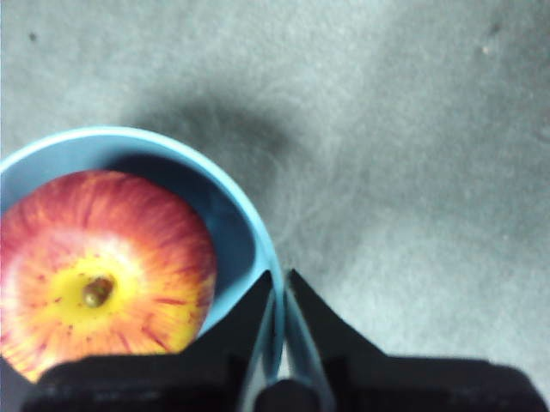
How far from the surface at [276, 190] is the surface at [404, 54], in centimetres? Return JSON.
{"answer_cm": 7.6}
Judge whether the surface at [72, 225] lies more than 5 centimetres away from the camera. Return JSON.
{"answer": true}
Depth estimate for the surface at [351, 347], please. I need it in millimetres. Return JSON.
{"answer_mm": 83}
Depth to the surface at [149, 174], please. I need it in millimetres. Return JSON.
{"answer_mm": 147}
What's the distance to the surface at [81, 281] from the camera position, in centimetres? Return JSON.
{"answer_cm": 11.7}
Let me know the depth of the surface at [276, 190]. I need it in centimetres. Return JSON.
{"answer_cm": 17.1}
